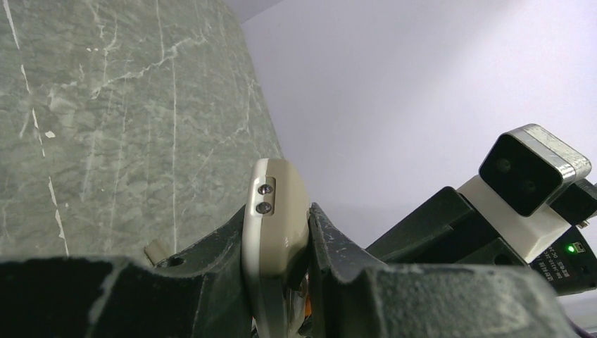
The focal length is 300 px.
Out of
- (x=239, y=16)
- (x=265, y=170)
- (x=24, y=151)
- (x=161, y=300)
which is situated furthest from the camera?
(x=239, y=16)

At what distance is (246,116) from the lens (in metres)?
0.67

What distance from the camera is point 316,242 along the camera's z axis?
9.4 cm

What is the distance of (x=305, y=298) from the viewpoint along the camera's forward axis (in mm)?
128

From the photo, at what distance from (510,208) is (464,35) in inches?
27.45

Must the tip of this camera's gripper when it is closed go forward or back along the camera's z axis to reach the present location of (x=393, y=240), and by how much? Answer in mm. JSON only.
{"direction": "forward", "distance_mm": 32}

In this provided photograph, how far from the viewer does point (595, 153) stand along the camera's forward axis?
0.64 metres

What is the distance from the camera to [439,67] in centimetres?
73.7

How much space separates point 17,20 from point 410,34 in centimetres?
75.6

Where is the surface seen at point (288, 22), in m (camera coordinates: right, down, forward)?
(-0.027, -0.420, 0.859)

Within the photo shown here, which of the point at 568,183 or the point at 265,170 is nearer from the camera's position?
the point at 265,170

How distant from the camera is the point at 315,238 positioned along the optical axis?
0.10 m

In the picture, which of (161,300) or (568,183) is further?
(568,183)

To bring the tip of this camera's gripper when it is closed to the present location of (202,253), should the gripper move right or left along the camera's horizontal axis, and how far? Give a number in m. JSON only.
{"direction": "left", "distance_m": 0.020}

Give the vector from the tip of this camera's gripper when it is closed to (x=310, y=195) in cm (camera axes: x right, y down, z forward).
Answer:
(4.1, 4.8, 67.3)

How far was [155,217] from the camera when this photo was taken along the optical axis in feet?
1.06

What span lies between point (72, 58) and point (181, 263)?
1.055 feet

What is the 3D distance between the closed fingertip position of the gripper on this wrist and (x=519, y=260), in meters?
0.13

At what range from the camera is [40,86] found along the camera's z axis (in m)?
0.26

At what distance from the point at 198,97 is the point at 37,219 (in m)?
0.32

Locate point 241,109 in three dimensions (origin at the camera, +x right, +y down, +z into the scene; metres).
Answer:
(-0.121, -0.132, 0.651)

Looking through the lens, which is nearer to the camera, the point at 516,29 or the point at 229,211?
the point at 229,211

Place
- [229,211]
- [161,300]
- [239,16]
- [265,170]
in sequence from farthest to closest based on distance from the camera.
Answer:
[239,16]
[229,211]
[265,170]
[161,300]

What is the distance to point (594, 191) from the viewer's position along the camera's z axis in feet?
0.53

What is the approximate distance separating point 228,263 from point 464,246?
16.2cm

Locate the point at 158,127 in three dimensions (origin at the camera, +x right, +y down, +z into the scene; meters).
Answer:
(-0.175, -0.055, 0.379)

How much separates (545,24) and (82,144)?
905 mm
